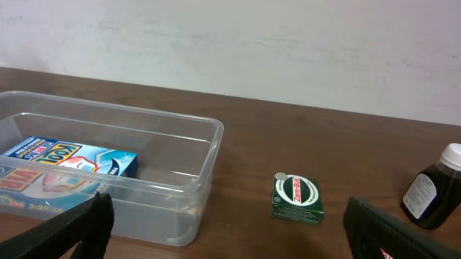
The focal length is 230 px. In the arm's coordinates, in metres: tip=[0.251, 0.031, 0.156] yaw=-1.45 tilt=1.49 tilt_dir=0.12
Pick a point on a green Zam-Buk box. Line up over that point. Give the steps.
Green Zam-Buk box: pixel (297, 198)
Spot straight below the gripper: below the picture
Gap right in the picture ≈ 0.091 m
Gap up in the picture ≈ 0.150 m
Picture right, in the arm's axes = (cos(yaw), sin(yaw)) = (cos(-1.45), sin(-1.45)) = (0.121, -0.993)
Picture up, in the arm's axes = (-sin(yaw), cos(yaw)) = (0.993, 0.121)
Move = gap right × picture right + gap up × picture up = 0.091 × (0.121, -0.993) + 0.150 × (0.993, 0.121) = (0.160, -0.072) m
Goal = tip + move = (0.251, 0.031) + (0.160, -0.072) = (0.411, -0.041) m
Length of the move = √(0.160² + (-0.072)²) = 0.175 m
Lined up already (within 0.02 m)? 0.175 ≥ 0.02, so no
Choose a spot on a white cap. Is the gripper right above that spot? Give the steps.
White cap: pixel (450, 158)
Spot straight below the gripper: below the picture
Gap right in the picture ≈ 0.257 m
Gap up in the picture ≈ 0.153 m
Picture right, in the arm's axes = (cos(yaw), sin(yaw)) = (cos(-1.45), sin(-1.45)) = (0.121, -0.993)
Picture up, in the arm's axes = (-sin(yaw), cos(yaw)) = (0.993, 0.121)
Move = gap right × picture right + gap up × picture up = 0.257 × (0.121, -0.993) + 0.153 × (0.993, 0.121) = (0.183, -0.237) m
Goal = tip + move = (0.251, 0.031) + (0.183, -0.237) = (0.434, -0.206) m
Length of the move = √(0.183² + (-0.237)²) = 0.299 m
Lined up (within 0.02 m)? 0.299 ≥ 0.02, so no
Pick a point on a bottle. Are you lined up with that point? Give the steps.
Bottle: pixel (431, 200)
Spot straight below the gripper: below the picture
Gap right in the picture ≈ 0.252 m
Gap up in the picture ≈ 0.142 m
Picture right, in the arm's axes = (cos(yaw), sin(yaw)) = (cos(-1.45), sin(-1.45)) = (0.121, -0.993)
Picture up, in the arm's axes = (-sin(yaw), cos(yaw)) = (0.993, 0.121)
Move = gap right × picture right + gap up × picture up = 0.252 × (0.121, -0.993) + 0.142 × (0.993, 0.121) = (0.171, -0.233) m
Goal = tip + move = (0.251, 0.031) + (0.171, -0.233) = (0.422, -0.202) m
Length of the move = √(0.171² + (-0.233)²) = 0.289 m
Lined up (within 0.02 m)? 0.289 ≥ 0.02, so no
